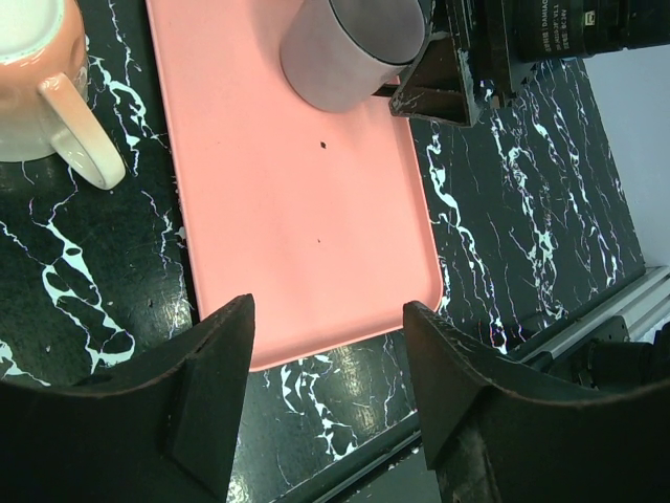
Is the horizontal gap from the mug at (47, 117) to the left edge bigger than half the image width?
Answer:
no
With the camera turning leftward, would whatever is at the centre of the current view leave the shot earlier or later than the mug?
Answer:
earlier
